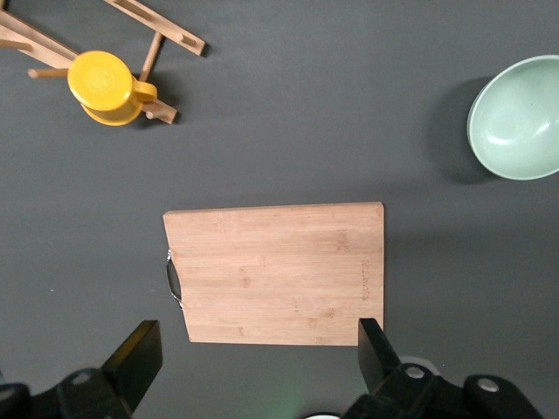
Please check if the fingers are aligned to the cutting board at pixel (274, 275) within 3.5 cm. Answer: Nope
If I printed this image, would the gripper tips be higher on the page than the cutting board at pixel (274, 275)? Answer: Nope
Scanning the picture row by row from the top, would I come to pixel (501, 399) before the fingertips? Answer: Nope
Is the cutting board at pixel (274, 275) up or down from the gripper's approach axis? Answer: Down
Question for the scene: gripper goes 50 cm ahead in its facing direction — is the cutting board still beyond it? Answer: Nope
